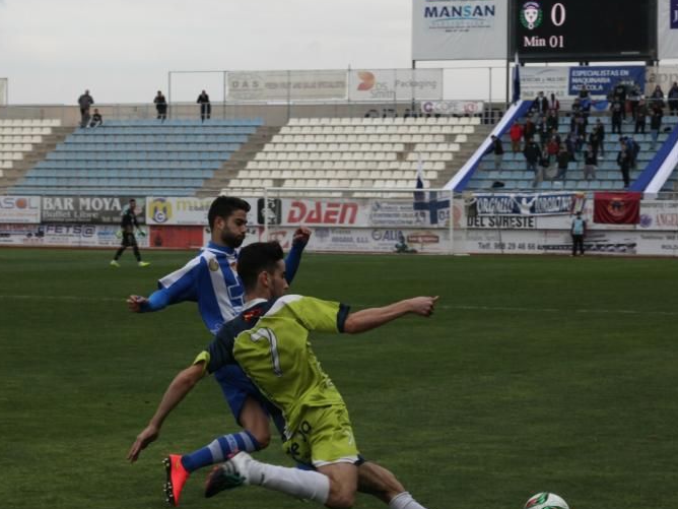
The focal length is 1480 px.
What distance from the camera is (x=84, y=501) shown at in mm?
9319

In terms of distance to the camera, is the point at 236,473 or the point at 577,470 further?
the point at 577,470

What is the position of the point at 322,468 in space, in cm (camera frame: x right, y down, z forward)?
(-9, 111, 764)

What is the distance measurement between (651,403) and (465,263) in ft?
95.8

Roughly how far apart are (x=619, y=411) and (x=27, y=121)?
199ft

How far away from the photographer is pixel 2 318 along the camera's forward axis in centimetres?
2312

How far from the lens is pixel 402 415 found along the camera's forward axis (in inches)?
518

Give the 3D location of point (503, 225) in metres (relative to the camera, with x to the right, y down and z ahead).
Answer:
(5.64, -1.01, 50.74)

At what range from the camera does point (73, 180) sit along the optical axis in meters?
63.7

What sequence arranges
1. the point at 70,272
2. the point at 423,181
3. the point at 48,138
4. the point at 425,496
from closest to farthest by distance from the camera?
the point at 425,496, the point at 70,272, the point at 423,181, the point at 48,138

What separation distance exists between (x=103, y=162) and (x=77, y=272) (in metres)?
28.3

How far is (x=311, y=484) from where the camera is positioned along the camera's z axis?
744 centimetres

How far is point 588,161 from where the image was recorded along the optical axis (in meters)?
54.5

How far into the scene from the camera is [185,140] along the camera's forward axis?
65.9 metres

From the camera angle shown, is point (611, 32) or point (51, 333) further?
point (611, 32)

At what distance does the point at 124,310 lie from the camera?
25.3 m

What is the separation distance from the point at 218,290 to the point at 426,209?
136 ft

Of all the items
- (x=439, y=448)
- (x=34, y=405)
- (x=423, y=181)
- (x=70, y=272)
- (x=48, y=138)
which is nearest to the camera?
(x=439, y=448)

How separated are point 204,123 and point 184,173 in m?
4.95

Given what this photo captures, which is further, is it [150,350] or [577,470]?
[150,350]

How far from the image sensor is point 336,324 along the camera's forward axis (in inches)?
300

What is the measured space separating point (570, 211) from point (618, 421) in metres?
37.6

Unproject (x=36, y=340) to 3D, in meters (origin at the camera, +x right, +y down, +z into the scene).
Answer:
(-4.05, 1.15, 19.70)
